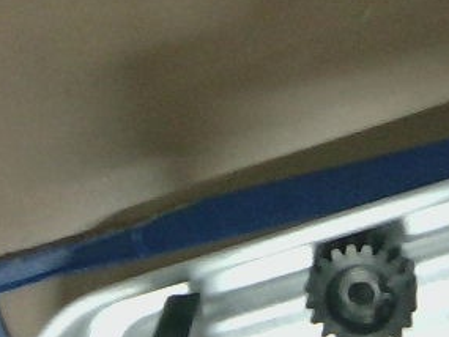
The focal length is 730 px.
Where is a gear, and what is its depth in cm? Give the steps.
Position in the image: (359, 287)
Edges: (307, 296), (415, 296)
Size in pixels = 415 - 307 = 108 px
Physical size ~ 2.1 cm
Distance from the camera = focal length * physical size / size in pixels = 730 * 2.1 / 108 = 14.2 cm
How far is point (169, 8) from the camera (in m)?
0.144
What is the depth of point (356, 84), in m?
0.146
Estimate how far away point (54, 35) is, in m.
0.146
